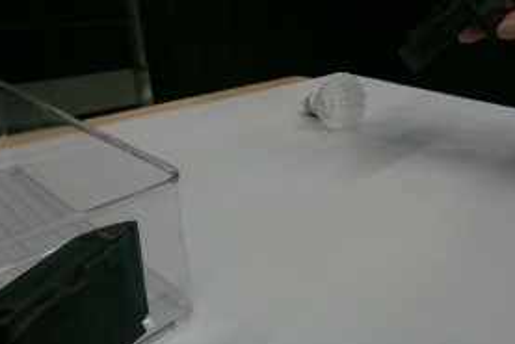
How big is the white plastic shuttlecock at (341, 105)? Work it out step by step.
Physical size ≈ 6.1 cm
Endpoints: (324, 85), (358, 125)
Size in pixels = sqrt((358 - 324)^2 + (125 - 85)^2) = 52 px
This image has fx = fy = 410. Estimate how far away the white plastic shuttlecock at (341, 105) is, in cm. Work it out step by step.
Depth = focal length * physical size / size in pixels = 410 * 6.1 / 52 = 48.1 cm
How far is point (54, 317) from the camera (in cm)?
6.0
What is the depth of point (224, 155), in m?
0.39
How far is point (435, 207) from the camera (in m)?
0.32
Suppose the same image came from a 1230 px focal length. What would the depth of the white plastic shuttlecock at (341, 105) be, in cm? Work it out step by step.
Depth = focal length * physical size / size in pixels = 1230 * 6.1 / 52 = 144.3 cm
